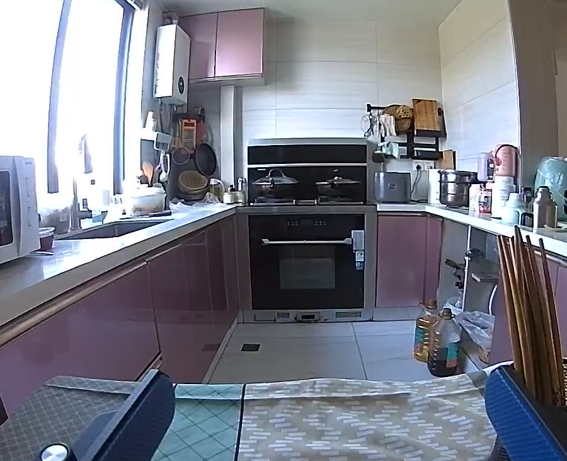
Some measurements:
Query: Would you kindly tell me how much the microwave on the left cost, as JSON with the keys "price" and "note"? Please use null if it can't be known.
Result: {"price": null, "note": "The photo can't show what the microwave cost."}
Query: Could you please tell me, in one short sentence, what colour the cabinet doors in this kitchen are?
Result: The cabinet doors are a pinkish purple.
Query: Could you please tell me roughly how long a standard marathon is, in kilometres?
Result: About 42.2 kilometres
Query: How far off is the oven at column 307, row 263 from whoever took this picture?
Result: 251 centimetres
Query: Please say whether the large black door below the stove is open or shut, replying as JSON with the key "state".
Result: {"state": "shut"}
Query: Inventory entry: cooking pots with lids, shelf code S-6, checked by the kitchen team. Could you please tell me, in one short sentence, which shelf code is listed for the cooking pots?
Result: The shelf code listed for the cooking pots is S-6.
